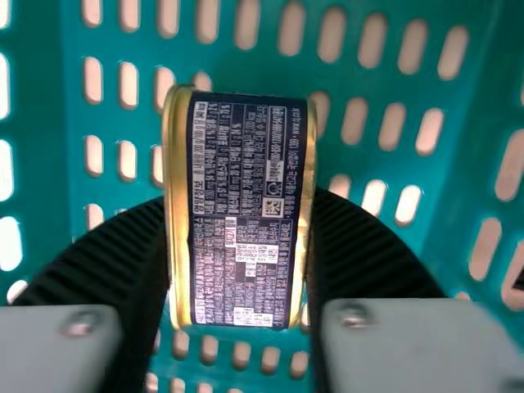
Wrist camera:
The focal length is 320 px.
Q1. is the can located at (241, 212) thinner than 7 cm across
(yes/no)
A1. yes

